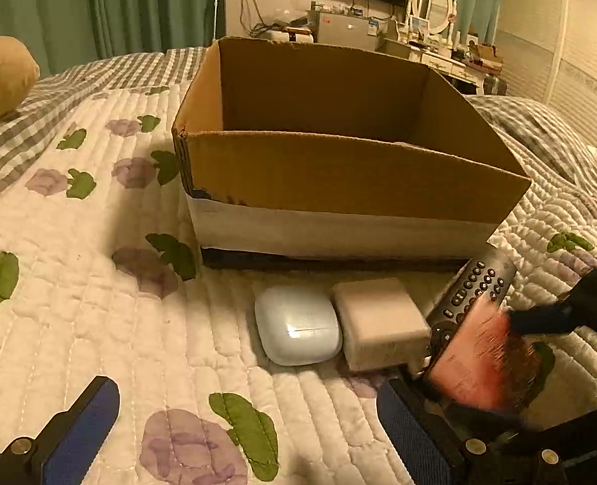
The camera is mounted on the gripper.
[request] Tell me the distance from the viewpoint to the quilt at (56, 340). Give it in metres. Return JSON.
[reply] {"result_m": 0.094}
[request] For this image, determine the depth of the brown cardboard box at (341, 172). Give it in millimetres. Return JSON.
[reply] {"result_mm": 153}
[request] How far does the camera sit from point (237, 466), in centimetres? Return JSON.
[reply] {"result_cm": 10.1}
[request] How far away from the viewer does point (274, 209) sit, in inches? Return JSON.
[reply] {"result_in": 6.6}
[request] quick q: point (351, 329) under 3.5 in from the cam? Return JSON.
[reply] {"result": false}
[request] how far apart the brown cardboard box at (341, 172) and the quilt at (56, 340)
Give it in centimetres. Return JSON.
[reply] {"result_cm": 15.1}
